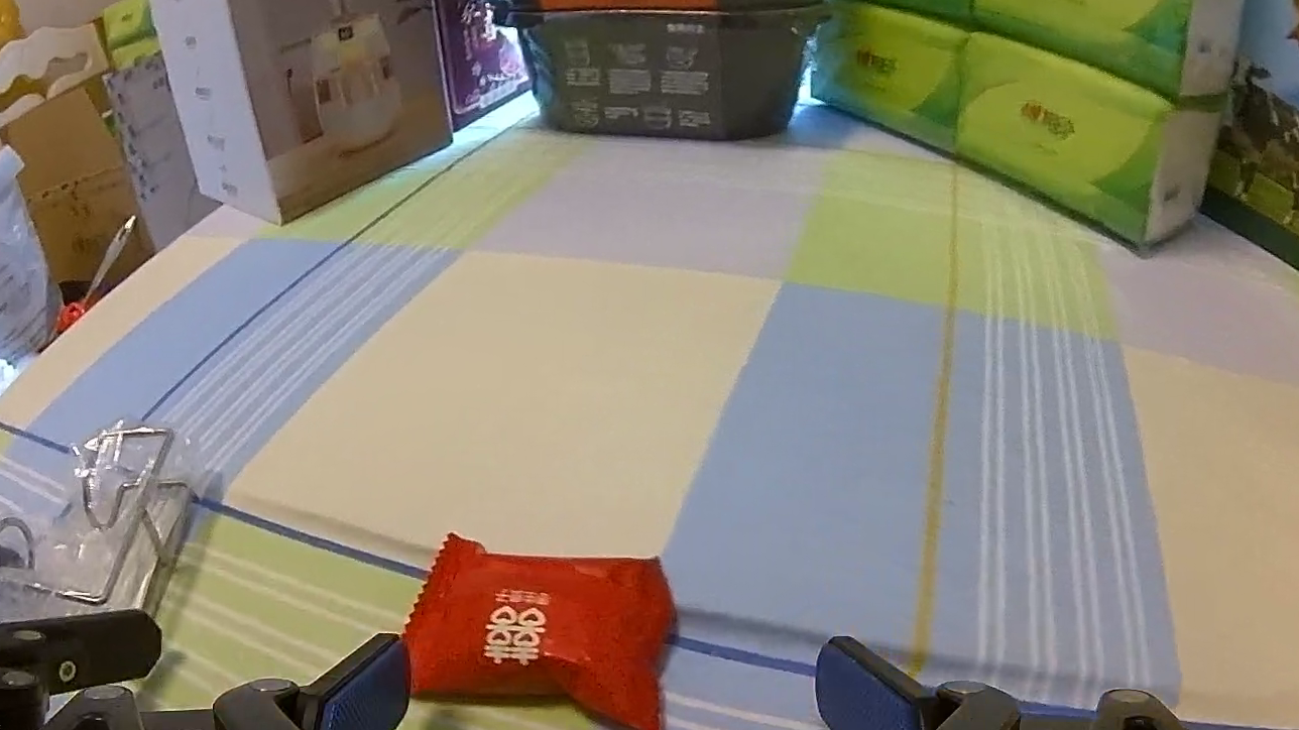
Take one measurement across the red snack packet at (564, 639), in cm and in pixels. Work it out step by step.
Actual size ≈ 6.2 cm
Edge pixels: (409, 620), (661, 651)
Apparent size = √((661 - 409)² + (651 - 620)²) = 254 px
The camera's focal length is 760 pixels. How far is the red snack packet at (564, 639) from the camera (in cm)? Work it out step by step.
Depth = focal length × actual size / apparent size = 760 × 6.2 / 254 = 18.6 cm
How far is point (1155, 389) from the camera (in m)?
0.235
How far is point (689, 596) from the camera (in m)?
0.192
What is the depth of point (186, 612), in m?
0.198
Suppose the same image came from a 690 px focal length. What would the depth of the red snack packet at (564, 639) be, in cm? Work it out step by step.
Depth = focal length × actual size / apparent size = 690 × 6.2 / 254 = 16.8 cm
